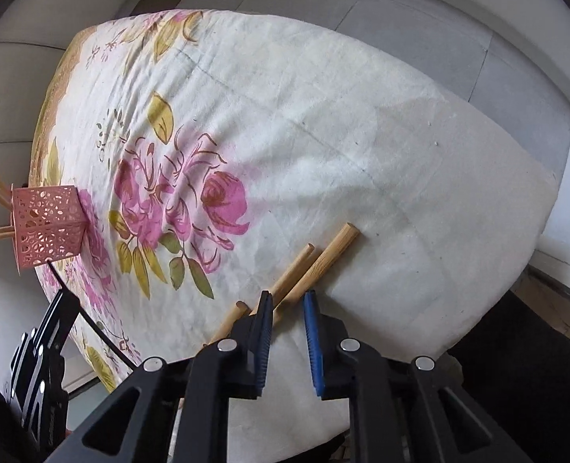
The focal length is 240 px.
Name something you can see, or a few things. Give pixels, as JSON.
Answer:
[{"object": "pink holder", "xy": [47, 224]}]

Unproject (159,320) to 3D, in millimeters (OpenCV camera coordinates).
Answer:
(-111, 78, 184)

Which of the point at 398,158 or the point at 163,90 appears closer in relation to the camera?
the point at 398,158

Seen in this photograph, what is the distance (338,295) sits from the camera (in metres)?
0.121

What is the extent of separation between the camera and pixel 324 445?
0.145 meters

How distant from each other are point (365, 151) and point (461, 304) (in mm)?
92

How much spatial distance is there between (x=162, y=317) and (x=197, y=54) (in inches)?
8.35

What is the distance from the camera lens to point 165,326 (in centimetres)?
18.2

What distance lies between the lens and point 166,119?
150 mm

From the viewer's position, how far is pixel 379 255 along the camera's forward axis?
11.0 cm

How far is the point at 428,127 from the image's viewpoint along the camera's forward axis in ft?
0.300

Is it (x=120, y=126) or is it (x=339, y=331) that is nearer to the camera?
(x=339, y=331)

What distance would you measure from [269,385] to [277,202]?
128 millimetres

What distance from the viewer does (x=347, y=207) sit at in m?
0.113

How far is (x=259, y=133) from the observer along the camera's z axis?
124mm

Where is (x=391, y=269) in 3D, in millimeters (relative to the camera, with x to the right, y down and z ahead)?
(52, 18, 109)

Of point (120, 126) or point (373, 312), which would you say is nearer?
point (373, 312)

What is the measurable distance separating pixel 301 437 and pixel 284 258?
0.156 m
